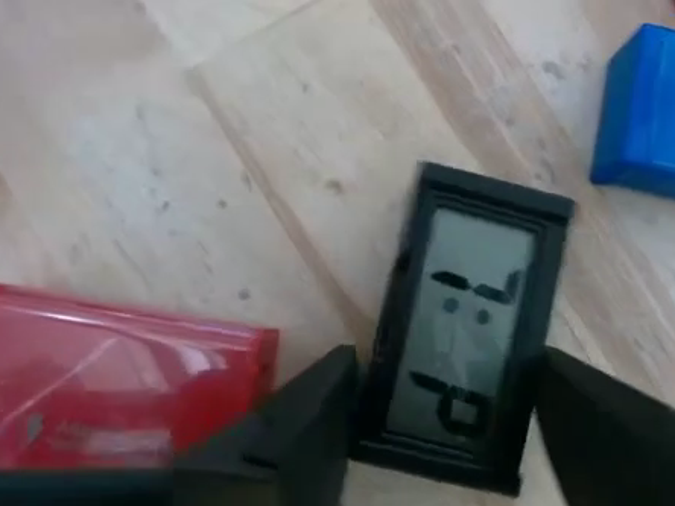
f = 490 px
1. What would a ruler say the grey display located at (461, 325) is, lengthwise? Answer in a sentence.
From one end to the other, the grey display located at (461, 325) is roughly 4.5 centimetres.
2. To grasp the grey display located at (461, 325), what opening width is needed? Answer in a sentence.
The real width of the grey display located at (461, 325) is roughly 2.0 centimetres.
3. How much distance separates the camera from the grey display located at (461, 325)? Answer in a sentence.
The grey display located at (461, 325) appears at a camera distance of 9.8 centimetres.
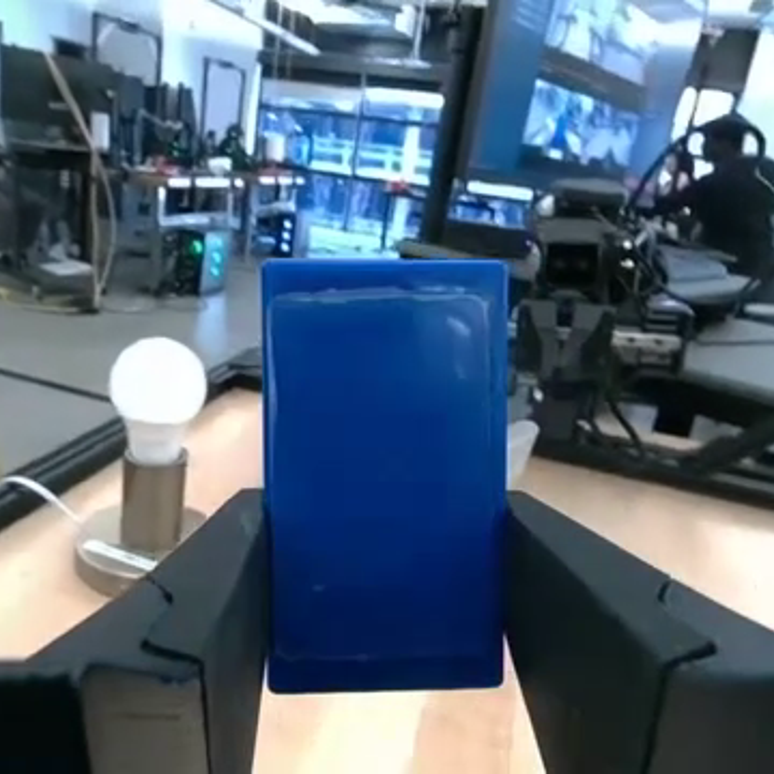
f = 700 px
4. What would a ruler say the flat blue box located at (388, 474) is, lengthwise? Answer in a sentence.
From one end to the other, the flat blue box located at (388, 474) is roughly 6.0 centimetres.
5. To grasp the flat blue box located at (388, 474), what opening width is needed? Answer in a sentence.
The real width of the flat blue box located at (388, 474) is roughly 3.4 centimetres.
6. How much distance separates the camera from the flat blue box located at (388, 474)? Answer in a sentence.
The flat blue box located at (388, 474) appears at a camera distance of 9.7 centimetres.
